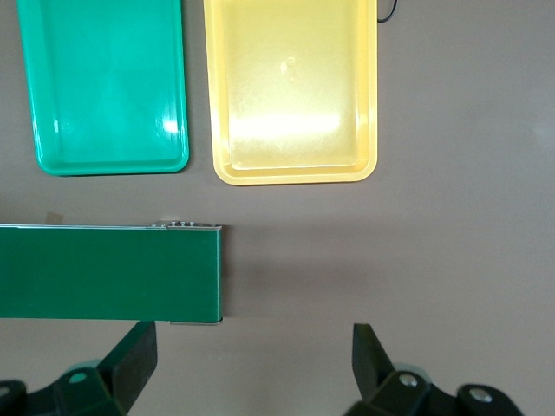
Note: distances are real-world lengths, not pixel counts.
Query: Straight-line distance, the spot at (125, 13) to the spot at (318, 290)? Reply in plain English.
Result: The 3D distance between the spot at (125, 13) and the spot at (318, 290) comes to 562 mm.
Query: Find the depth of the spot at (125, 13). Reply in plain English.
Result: Along the camera's viewing axis, the spot at (125, 13) is 535 mm out.
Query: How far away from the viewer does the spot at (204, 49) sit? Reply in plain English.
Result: In camera coordinates, the spot at (204, 49) has a depth of 541 mm.
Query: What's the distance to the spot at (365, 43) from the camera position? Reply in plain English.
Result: In this image, the depth of the spot at (365, 43) is roughly 534 mm.
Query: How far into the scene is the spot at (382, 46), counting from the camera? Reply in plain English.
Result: The z-distance from the camera to the spot at (382, 46) is 538 mm.
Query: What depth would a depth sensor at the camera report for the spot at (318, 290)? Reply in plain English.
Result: The estimated depth of the spot at (318, 290) from the camera is 592 mm.
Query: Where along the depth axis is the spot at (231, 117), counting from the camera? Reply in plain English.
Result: From the lens, the spot at (231, 117) is about 554 mm away.
